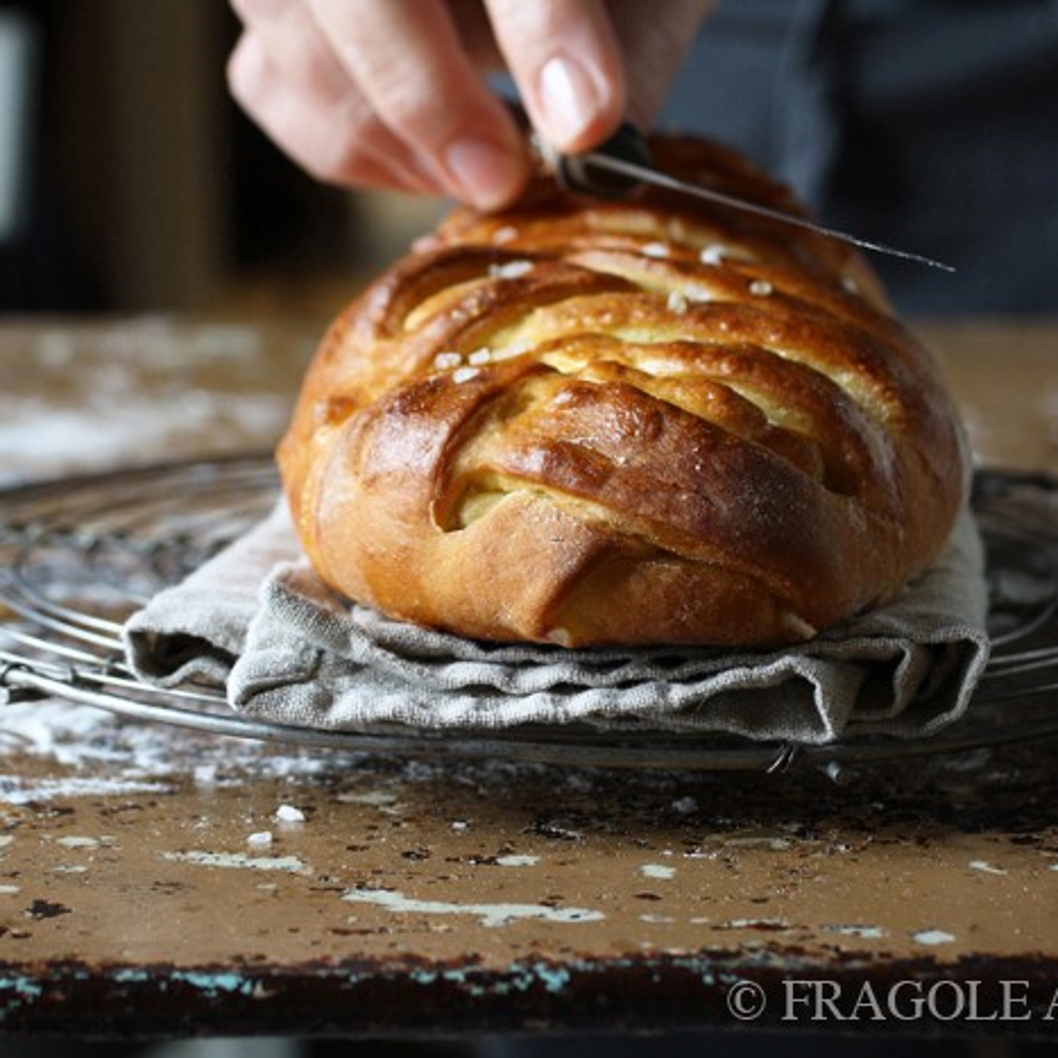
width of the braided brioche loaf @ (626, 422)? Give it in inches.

5.3 in.

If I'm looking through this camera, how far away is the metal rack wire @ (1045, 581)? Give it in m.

0.692 m.

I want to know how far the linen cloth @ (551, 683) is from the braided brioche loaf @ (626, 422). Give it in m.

0.054 m.

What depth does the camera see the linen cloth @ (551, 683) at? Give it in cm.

55.8 cm.

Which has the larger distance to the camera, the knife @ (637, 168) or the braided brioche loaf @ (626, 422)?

The knife.

